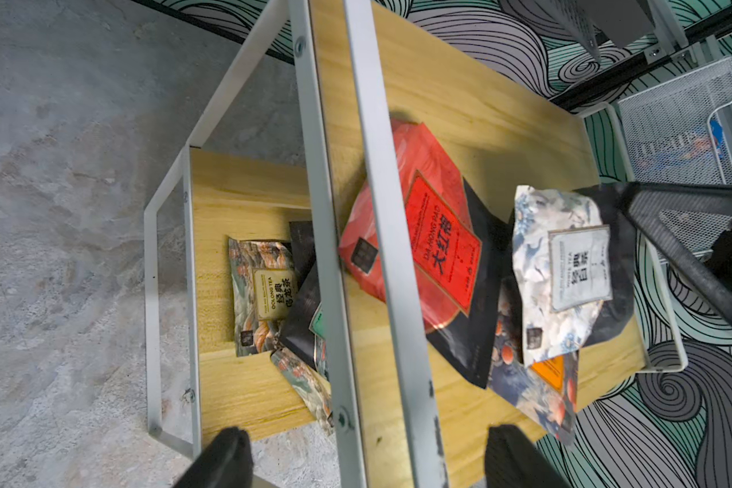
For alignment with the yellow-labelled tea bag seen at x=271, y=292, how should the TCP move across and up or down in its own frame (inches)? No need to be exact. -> left by 3, down by 3
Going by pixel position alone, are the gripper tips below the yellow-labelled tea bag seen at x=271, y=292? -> yes
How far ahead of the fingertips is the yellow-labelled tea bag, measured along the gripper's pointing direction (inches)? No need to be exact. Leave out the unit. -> 7
